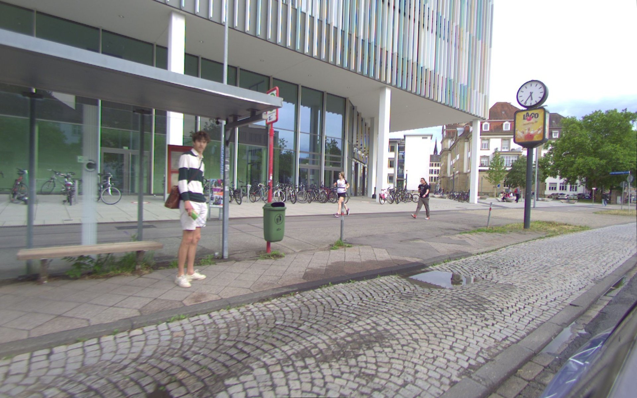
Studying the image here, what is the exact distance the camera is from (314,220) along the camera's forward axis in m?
11.3

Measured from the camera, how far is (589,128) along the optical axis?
5648cm

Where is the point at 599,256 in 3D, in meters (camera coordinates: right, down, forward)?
(6.69, 1.38, 7.72)

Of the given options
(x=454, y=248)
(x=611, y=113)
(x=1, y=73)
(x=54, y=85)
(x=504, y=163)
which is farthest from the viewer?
(x=504, y=163)

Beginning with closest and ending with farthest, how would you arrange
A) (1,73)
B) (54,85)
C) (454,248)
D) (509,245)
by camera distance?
(1,73) → (54,85) → (454,248) → (509,245)

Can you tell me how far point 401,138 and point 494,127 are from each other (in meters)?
26.1

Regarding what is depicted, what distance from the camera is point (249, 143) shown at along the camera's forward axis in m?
21.3

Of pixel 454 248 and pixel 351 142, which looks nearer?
pixel 454 248

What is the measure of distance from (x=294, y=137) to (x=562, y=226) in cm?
1644

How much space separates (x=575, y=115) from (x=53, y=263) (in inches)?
3025

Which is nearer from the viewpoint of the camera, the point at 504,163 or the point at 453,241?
the point at 453,241

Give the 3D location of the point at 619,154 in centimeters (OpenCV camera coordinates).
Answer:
(4893, -625, 5277)

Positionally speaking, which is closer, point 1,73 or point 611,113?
point 1,73

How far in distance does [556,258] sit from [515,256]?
91 centimetres

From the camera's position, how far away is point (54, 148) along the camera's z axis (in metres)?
15.1

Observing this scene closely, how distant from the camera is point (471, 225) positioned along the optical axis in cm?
1269

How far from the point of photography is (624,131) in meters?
56.0

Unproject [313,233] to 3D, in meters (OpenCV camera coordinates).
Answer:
(-0.03, 0.98, 8.62)

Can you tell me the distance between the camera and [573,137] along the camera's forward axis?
5865cm

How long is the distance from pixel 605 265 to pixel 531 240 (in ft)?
8.84

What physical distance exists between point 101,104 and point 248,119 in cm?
203

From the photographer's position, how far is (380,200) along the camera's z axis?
2347 centimetres

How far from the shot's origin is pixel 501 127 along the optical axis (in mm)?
77739
